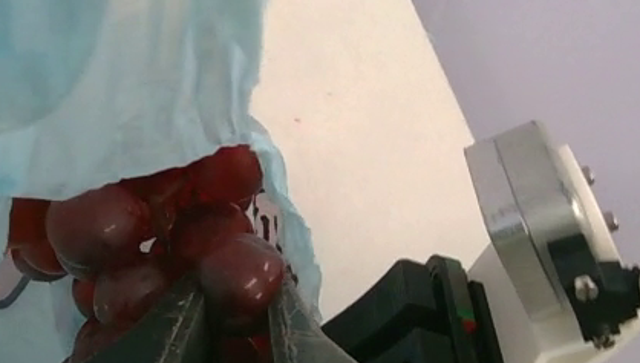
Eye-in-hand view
Point 446,112 sits 606 millimeters from the camera.
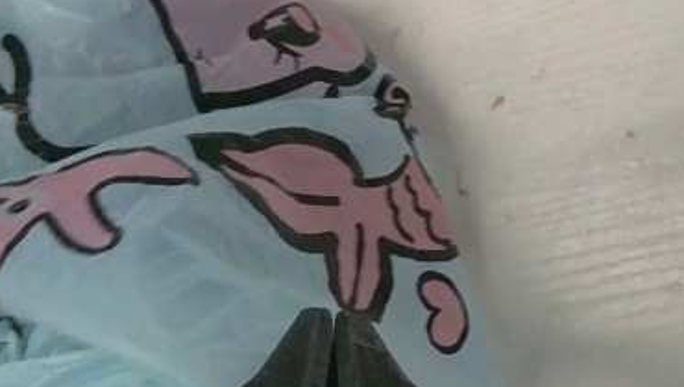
Point 12,323 sits 222 millimeters from the camera.
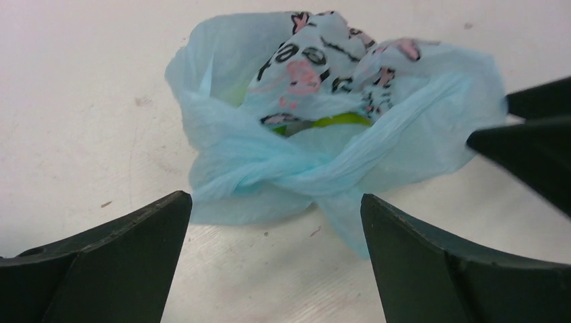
Point 391,286 sits 107 millimeters from the camera.
